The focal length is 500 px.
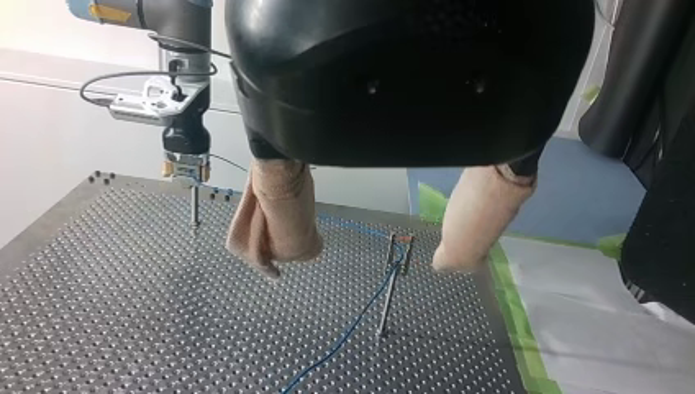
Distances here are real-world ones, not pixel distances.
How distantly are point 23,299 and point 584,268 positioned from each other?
0.990 metres

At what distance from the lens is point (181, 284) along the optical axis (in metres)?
0.761

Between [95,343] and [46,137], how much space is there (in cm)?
102.3

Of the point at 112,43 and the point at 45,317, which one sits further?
the point at 112,43

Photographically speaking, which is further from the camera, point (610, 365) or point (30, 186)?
point (30, 186)

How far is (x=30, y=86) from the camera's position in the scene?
4.450 ft

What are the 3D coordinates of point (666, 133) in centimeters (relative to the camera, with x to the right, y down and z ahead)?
(82.3, -20.7, 131.4)

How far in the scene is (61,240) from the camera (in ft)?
2.671

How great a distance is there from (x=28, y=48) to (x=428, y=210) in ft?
4.327

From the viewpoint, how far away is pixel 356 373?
658 millimetres

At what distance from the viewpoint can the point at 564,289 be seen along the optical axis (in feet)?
3.086

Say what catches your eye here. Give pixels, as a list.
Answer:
- clip post (390, 284)
- blue cable (341, 343)

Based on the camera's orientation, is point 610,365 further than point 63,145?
No

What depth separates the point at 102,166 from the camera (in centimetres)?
146.0

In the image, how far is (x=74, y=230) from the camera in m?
0.844

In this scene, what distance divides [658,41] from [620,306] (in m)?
0.789

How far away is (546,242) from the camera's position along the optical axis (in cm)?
110.6

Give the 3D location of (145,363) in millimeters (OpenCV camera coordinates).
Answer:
(-258, 187, 620)
